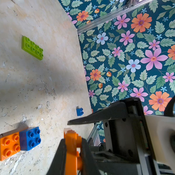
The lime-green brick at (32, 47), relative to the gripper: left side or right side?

Left.

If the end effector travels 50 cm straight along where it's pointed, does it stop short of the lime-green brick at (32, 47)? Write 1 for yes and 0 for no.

0

